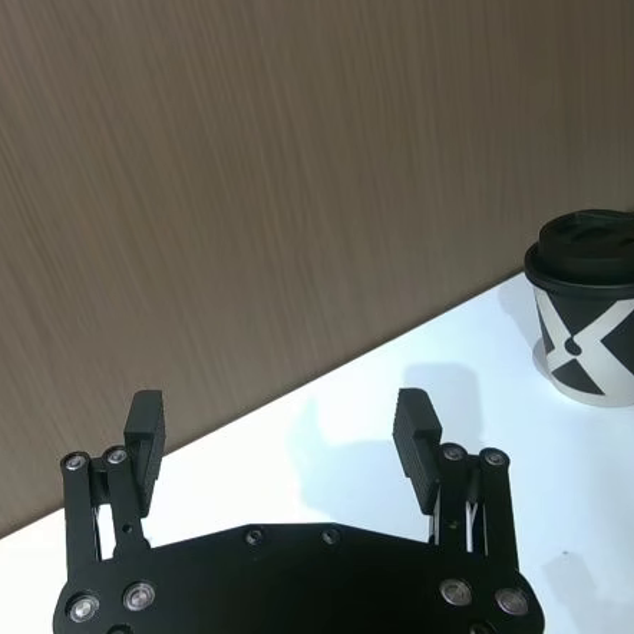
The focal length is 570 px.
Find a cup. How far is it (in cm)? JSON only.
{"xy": [610, 271], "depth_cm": 31.3}
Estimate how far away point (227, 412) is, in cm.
44.7
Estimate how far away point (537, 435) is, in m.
0.357
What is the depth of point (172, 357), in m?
0.413
